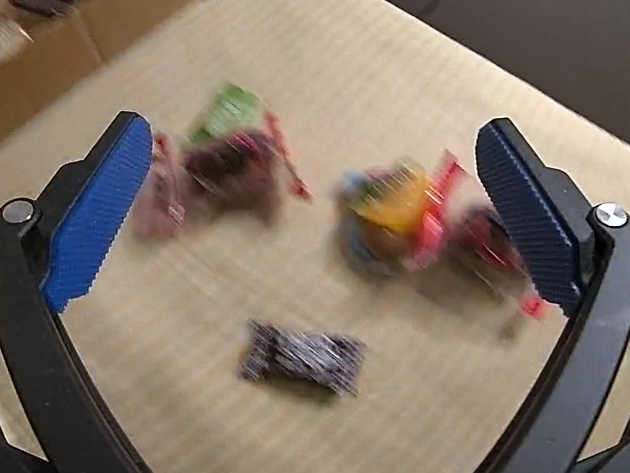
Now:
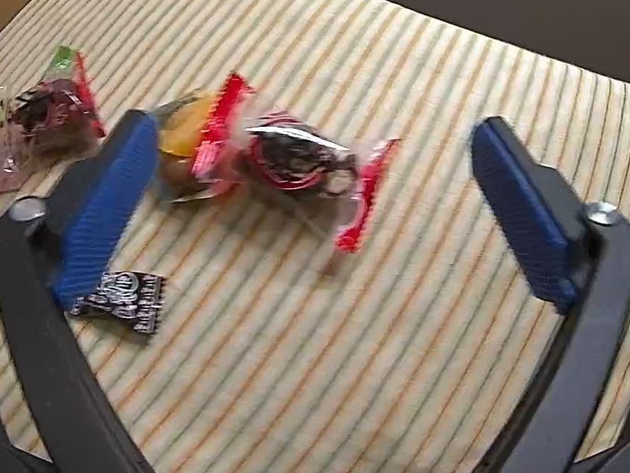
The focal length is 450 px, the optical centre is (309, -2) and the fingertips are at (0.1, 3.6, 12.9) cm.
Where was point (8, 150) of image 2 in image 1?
[166, 194]
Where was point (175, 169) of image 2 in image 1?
[387, 240]
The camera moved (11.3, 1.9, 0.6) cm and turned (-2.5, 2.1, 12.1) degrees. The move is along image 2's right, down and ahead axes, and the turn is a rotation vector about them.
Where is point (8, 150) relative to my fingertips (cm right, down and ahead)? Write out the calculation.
Same point in image 1: (166, 194)
Lens distortion: too large to triangulate
Estimated depth ≈ 20.6 cm
Right of the camera ≈ -17.5 cm
Down from the camera ≈ 8.8 cm
From the fingertips = (right, down, depth) - fingertips = (-17.5, 8.8, 20.6) - (0.1, 3.6, 12.9) = (-17.6, 5.2, 7.7) cm
Between the fingers? no
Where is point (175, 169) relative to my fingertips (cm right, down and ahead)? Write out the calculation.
Same point in image 1: (387, 240)
Lens distortion: too large to triangulate
Estimated depth ≈ 18.7 cm
Right of the camera ≈ -6.1 cm
Down from the camera ≈ 7.8 cm
From the fingertips = (right, down, depth) - fingertips = (-6.1, 7.8, 18.7) - (0.1, 3.6, 12.9) = (-6.2, 4.2, 5.8) cm
Between the fingers? no
